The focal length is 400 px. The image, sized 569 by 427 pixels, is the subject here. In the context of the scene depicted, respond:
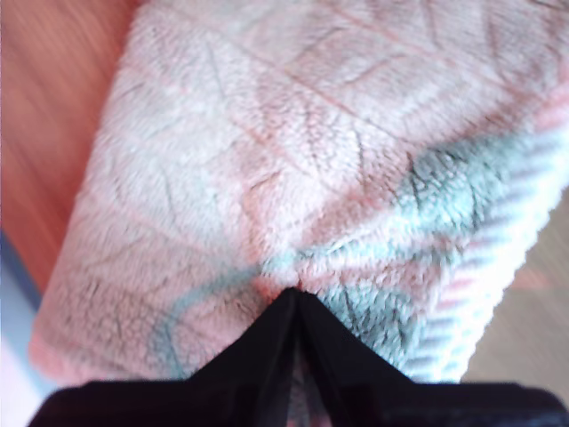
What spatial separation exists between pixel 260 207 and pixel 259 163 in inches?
0.54

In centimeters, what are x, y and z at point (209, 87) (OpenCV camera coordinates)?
(-2.5, -4.0, 12.7)

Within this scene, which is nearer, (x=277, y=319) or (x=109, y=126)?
(x=277, y=319)

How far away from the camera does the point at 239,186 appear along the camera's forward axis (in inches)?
4.97

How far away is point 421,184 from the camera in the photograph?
0.370 ft

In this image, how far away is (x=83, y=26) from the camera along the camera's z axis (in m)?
0.14

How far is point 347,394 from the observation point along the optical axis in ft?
0.22

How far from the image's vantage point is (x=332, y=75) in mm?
118

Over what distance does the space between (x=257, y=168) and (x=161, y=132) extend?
0.03m

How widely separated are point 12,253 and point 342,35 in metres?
0.15

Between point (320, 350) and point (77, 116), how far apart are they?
120 mm

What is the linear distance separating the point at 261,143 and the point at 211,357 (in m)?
0.07

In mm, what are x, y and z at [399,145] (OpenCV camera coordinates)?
(31, -20, 115)

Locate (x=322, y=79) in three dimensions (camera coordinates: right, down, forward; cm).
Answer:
(0.9, -4.0, 11.9)

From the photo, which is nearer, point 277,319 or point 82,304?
point 277,319

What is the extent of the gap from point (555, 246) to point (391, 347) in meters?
0.05

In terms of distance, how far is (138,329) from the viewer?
135mm

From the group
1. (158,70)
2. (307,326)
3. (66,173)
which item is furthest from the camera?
(66,173)

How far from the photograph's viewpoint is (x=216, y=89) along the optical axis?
0.13 metres

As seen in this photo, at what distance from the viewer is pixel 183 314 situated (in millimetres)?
132

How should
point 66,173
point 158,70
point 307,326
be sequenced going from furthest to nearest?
point 66,173
point 158,70
point 307,326

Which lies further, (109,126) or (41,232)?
(41,232)

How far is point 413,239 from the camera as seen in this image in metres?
0.11
